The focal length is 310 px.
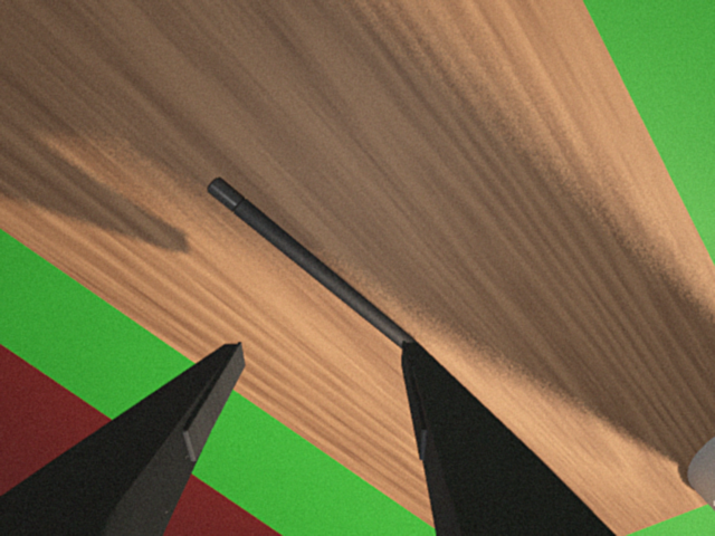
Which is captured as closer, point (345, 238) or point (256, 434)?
point (345, 238)

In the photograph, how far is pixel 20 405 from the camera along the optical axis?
1.16m

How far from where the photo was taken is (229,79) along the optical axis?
0.11 metres

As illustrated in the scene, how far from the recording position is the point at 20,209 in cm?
13.3

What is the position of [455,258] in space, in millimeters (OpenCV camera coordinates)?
(45, -4, 142)

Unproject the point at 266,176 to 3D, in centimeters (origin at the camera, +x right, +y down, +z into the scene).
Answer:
(-3.8, -3.8, 12.7)

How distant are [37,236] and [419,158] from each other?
173 mm

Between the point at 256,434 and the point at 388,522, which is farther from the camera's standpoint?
the point at 388,522

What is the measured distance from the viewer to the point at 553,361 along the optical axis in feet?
0.54

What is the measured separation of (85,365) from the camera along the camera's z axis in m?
0.17

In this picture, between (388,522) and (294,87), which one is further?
(388,522)

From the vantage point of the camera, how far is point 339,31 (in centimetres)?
10.7

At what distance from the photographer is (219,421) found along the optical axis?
18.8 centimetres

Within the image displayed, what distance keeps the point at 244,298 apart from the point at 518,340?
0.14 meters

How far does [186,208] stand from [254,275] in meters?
0.04

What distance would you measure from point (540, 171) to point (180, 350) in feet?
0.63

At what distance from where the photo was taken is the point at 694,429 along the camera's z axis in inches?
7.36
